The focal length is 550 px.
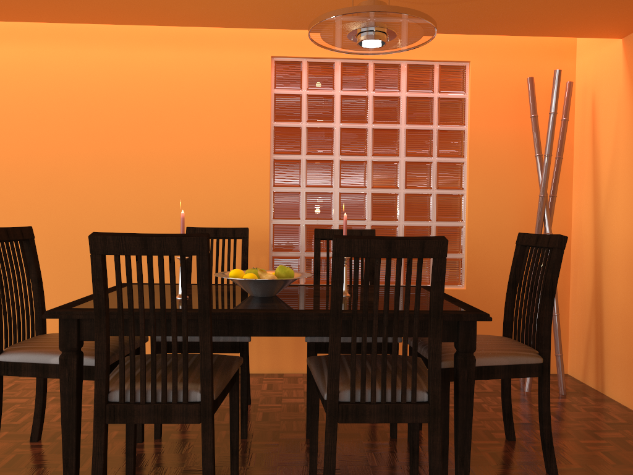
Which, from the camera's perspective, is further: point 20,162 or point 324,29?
point 20,162

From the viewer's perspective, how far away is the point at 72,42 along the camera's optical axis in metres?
2.90

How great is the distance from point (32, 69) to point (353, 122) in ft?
5.65

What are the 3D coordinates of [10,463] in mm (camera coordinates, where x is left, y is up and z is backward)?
(1037, -765, -1856)

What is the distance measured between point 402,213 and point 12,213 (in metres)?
2.09

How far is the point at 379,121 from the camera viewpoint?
2.99m

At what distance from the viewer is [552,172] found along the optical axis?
119 inches

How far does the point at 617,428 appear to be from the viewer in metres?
2.25

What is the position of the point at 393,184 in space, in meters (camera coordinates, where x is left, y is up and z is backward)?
(-0.42, 0.29, -3.01)

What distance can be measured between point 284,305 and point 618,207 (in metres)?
1.83

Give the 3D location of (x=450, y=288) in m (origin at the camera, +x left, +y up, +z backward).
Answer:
(-0.74, -0.28, -3.03)

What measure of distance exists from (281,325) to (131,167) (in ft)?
5.66

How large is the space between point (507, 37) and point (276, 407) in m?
2.28

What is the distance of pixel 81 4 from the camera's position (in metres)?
2.26

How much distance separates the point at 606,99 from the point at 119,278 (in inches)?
98.1

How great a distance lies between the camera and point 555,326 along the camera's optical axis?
8.88ft

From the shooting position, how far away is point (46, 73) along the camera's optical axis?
2.89m

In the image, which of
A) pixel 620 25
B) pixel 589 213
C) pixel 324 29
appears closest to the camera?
pixel 324 29

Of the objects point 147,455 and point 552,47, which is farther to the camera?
point 552,47

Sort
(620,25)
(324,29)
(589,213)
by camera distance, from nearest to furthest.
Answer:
1. (324,29)
2. (620,25)
3. (589,213)

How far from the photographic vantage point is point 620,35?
2547mm

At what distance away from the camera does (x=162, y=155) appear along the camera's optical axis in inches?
115
